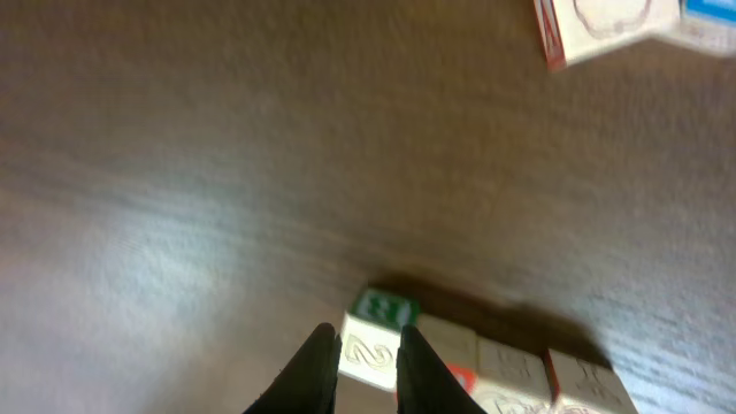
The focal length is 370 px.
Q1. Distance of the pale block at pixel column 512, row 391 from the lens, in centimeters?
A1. 15.0

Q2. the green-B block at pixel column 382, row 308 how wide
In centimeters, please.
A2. 2.8

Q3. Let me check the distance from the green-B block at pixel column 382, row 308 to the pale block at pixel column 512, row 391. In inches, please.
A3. 2.5

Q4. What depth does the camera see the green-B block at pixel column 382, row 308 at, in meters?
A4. 0.174

